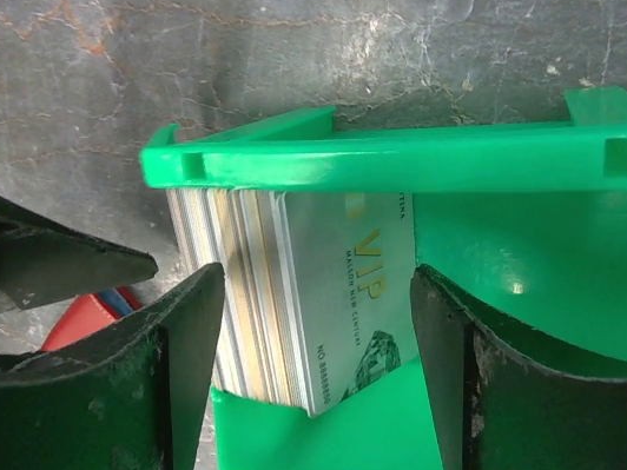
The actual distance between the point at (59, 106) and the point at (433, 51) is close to 0.191 m.
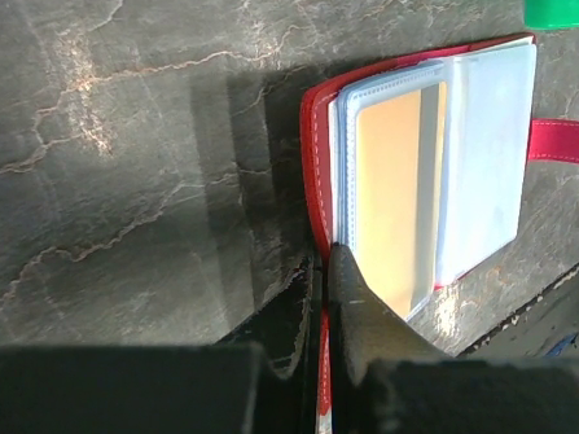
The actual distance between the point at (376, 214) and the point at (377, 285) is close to 0.028 m.
